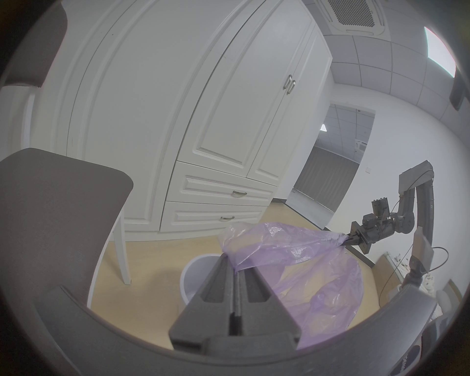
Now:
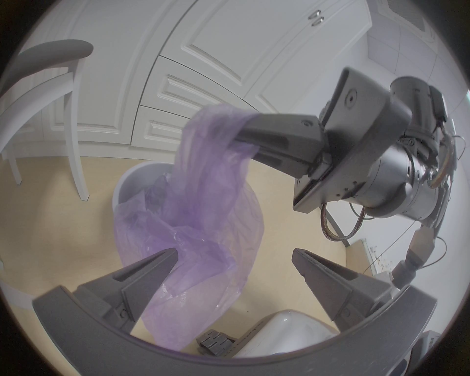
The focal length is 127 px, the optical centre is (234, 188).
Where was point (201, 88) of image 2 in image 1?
[213, 179]
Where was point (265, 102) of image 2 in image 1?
[264, 172]
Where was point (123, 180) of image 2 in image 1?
[183, 280]
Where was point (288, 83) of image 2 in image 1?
[278, 151]
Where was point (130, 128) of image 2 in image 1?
[159, 219]
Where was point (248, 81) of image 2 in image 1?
[248, 162]
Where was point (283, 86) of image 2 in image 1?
[275, 154]
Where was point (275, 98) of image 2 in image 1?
[270, 166]
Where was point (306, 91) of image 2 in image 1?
[294, 149]
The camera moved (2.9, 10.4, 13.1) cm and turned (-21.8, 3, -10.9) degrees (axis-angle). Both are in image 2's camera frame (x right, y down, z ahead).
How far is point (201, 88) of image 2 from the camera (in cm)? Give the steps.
Match in image 1: (213, 179)
Lens distortion: too large to triangulate
Depth: about 40.0 cm
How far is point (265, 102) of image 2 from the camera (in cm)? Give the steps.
Match in image 1: (264, 172)
Lens distortion: too large to triangulate
Depth: about 59.5 cm
